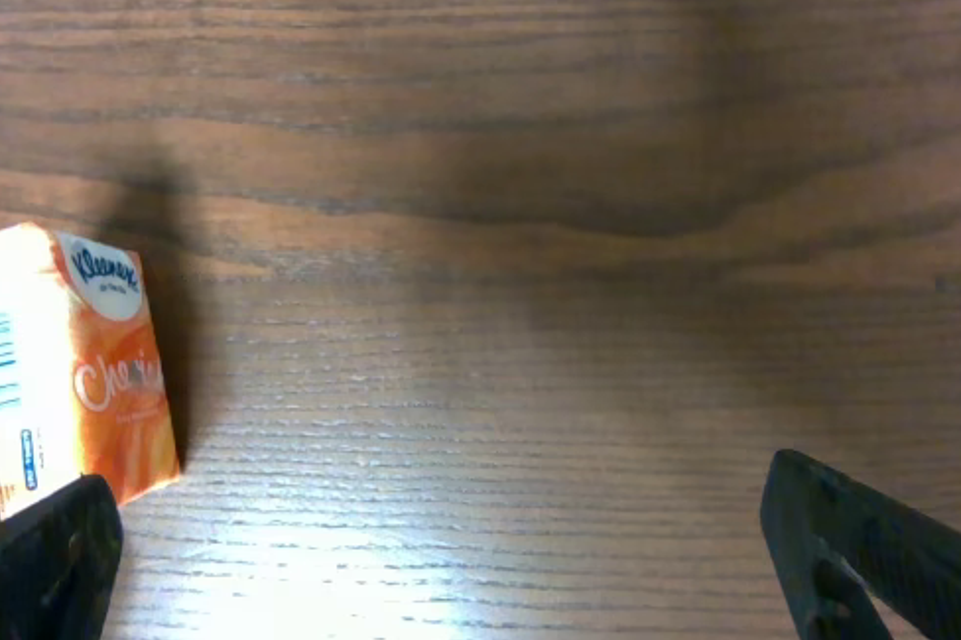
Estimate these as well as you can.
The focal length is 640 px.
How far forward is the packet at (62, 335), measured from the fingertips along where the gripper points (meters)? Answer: 0.063 m.
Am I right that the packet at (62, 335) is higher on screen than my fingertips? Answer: Yes.
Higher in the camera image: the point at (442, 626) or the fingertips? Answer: The fingertips.
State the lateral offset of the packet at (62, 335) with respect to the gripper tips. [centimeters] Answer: Left by 8.9 cm.
